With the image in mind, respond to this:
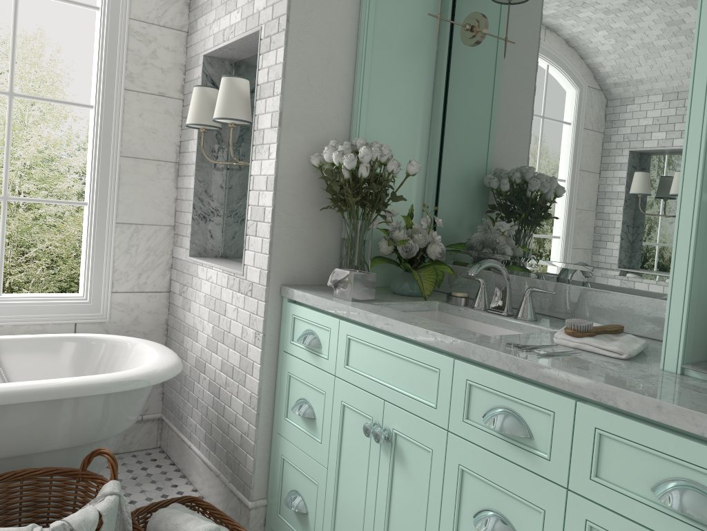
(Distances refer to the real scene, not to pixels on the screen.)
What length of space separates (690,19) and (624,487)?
1.48m

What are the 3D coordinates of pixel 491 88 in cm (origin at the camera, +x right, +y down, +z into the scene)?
(60, -65, 264)

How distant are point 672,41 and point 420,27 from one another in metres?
1.17

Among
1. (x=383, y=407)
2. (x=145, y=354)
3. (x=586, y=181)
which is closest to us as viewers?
(x=383, y=407)

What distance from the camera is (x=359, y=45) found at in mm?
2717

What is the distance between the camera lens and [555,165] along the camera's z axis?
2.36 meters

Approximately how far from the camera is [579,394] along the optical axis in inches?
55.6

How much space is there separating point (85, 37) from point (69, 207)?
2193 millimetres

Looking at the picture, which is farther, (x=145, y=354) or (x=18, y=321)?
(x=18, y=321)

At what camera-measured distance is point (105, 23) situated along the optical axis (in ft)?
10.7

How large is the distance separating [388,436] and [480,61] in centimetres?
166

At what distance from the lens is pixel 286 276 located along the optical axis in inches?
103

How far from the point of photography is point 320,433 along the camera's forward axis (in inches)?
91.8

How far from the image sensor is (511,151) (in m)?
2.54

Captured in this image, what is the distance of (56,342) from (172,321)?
672 millimetres

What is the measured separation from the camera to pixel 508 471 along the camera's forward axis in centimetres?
158

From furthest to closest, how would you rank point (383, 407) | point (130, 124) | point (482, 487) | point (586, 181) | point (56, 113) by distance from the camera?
point (56, 113) > point (130, 124) > point (586, 181) > point (383, 407) > point (482, 487)

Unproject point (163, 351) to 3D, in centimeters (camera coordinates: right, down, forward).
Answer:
(-89, 52, 285)

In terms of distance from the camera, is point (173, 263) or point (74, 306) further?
point (173, 263)

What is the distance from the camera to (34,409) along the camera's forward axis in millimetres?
2253

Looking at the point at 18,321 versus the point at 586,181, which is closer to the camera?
the point at 586,181

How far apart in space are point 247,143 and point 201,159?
0.30 metres

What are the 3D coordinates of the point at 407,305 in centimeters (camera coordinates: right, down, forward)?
(22, 26, 243)
